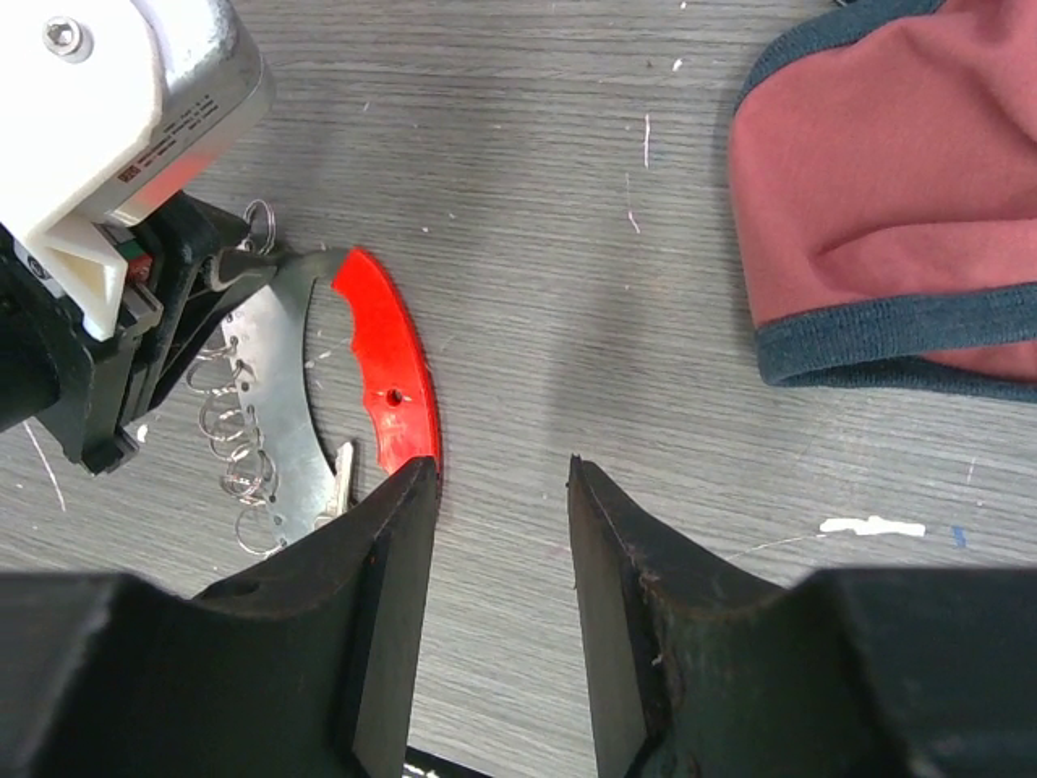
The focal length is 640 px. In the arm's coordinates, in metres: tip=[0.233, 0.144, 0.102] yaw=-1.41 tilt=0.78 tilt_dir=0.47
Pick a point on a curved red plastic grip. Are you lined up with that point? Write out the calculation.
Curved red plastic grip: at (386, 344)
Going straight down, the gripper lands at: (576, 412)
Error right in the picture ~ -0.074 m
Error up in the picture ~ 0.024 m
Picture right, in the arm's axes = (cos(yaw), sin(yaw)) = (cos(-1.41), sin(-1.41)) = (0.160, -0.987)
Picture up, in the arm's axes = (-sin(yaw), cos(yaw)) = (0.987, 0.160)
Move = error right * picture right + error up * picture up = -0.074 * (0.160, -0.987) + 0.024 * (0.987, 0.160) = (0.012, 0.077) m
New position = tip + move = (0.233, 0.144) + (0.012, 0.077) = (0.245, 0.221) m
Distance to move = sqrt(0.012**2 + 0.077**2) = 0.078 m
Lined up (within 0.02 m)? 0.078 >= 0.02, so no
